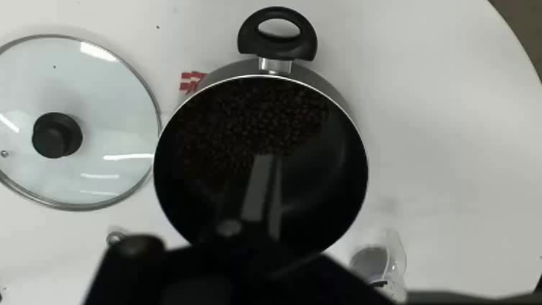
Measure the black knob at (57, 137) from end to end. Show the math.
Real size ≈ 5.5 cm
Edges: (57, 113), (57, 157)
Size in the image = 157 - 113 = 44 px
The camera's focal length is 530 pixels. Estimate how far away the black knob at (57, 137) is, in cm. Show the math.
Depth = focal length × real size / size in the image = 530 × 5.5 / 44 = 66.2 cm
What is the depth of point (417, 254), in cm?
78.2
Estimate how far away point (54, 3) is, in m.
0.631
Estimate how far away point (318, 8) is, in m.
0.645
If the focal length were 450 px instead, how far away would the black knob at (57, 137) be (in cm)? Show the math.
Depth = focal length × real size / size in the image = 450 × 5.5 / 44 = 56.2 cm
